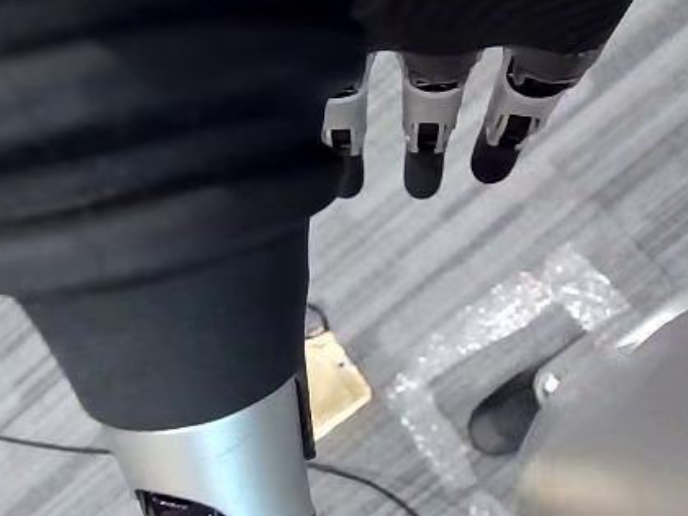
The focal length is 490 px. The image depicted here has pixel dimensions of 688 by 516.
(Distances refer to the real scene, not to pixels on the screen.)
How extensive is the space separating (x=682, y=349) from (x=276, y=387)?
0.121 meters

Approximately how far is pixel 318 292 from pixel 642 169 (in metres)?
0.396

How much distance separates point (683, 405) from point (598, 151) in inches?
21.18

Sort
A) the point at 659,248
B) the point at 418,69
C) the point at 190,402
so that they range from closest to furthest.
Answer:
the point at 190,402 < the point at 418,69 < the point at 659,248

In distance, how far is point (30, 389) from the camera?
713mm

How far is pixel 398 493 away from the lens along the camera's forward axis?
0.556m

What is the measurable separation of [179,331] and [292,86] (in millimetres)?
30

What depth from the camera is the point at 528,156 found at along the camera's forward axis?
59.9cm

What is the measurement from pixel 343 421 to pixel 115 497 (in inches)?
12.93

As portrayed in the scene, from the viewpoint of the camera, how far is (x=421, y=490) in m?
0.551

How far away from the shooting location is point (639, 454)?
0.398 feet

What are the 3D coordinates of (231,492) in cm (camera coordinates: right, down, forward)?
(-1.5, 3.2, 6.5)

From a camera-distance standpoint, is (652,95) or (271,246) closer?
(271,246)

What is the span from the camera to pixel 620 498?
0.122 meters

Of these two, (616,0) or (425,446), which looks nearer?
(616,0)

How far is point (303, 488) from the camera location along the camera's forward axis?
0.241 ft

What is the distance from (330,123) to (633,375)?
4.62 inches

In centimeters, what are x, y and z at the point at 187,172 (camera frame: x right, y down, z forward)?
(-1.6, -0.9, 5.1)

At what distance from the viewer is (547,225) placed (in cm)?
57.5

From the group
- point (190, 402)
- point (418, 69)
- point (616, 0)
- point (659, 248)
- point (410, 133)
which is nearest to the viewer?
point (190, 402)

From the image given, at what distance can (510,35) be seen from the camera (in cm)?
8.5

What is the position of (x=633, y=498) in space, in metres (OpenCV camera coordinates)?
(0.071, 0.059, 0.118)

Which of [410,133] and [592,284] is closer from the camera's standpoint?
[410,133]
